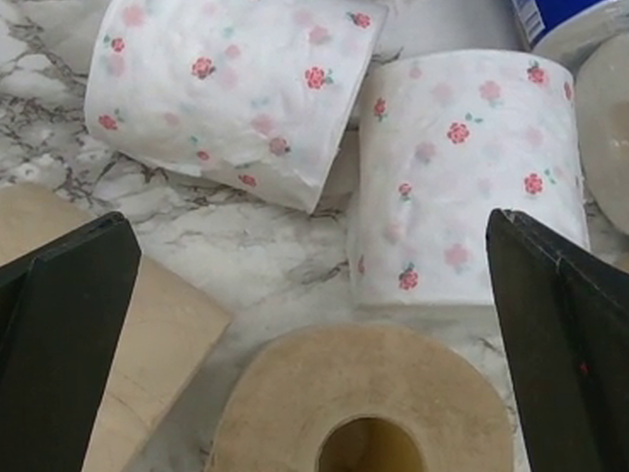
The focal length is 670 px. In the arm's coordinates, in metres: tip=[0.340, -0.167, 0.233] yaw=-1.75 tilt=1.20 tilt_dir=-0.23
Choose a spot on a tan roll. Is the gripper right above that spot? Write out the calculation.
Tan roll: at (174, 322)
Going straight down, the gripper lands at: (269, 308)
Error right in the image ≈ -0.040 m
Error up in the image ≈ -0.013 m
Image right, in the arm's axes = (cos(yaw), sin(yaw)) = (cos(-1.75), sin(-1.75)) = (-0.178, -0.984)
Image up, in the arm's axes = (-sin(yaw), cos(yaw)) = (0.984, -0.178)
Move = error right · image right + error up · image up = -0.040 · (-0.178, -0.984) + (-0.013) · (0.984, -0.178) = (-0.006, 0.042) m
Target = tip + move = (0.340, -0.167) + (-0.006, 0.042) = (0.334, -0.125) m
Distance to move = √((-0.006)² + 0.042²) = 0.042 m
Lined up (within 0.02 m)? 0.042 ≥ 0.02, so no
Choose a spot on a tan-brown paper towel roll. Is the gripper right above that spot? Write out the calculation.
Tan-brown paper towel roll: at (360, 433)
Going straight down, the gripper lands at: (269, 308)
Error right in the image ≈ 0.038 m
Error up in the image ≈ -0.057 m
Image right, in the arm's axes = (cos(yaw), sin(yaw)) = (cos(-1.75), sin(-1.75)) = (-0.178, -0.984)
Image up, in the arm's axes = (-sin(yaw), cos(yaw)) = (0.984, -0.178)
Move = error right · image right + error up · image up = 0.038 · (-0.178, -0.984) + (-0.057) · (0.984, -0.178) = (-0.063, -0.027) m
Target = tip + move = (0.340, -0.167) + (-0.063, -0.027) = (0.277, -0.194) m
Distance to move = √((-0.063)² + (-0.027)²) = 0.069 m
Lined up (within 0.02 m)? 0.069 ≥ 0.02, so no
